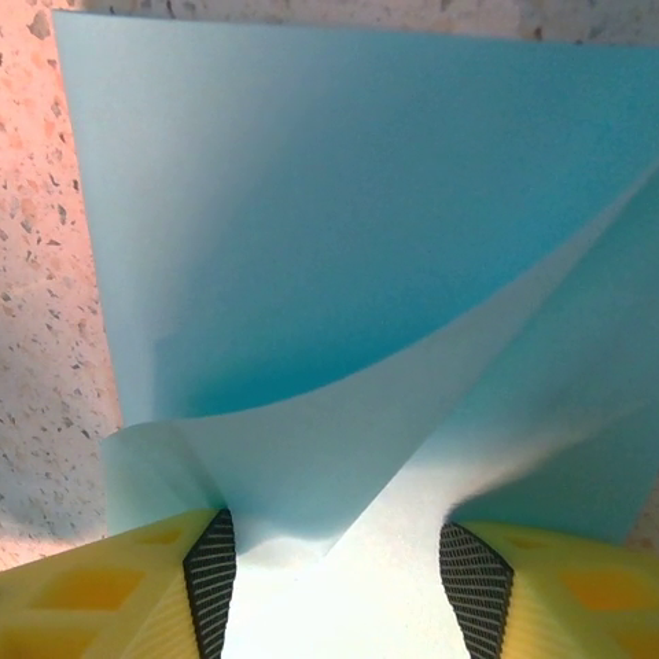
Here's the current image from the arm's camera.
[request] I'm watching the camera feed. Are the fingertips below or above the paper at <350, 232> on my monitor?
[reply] below
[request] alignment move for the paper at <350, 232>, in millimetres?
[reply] right by 0 millimeters, then up by 52 millimeters
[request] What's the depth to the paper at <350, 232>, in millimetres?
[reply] approximately 74 millimeters
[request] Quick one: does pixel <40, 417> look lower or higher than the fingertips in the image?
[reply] higher
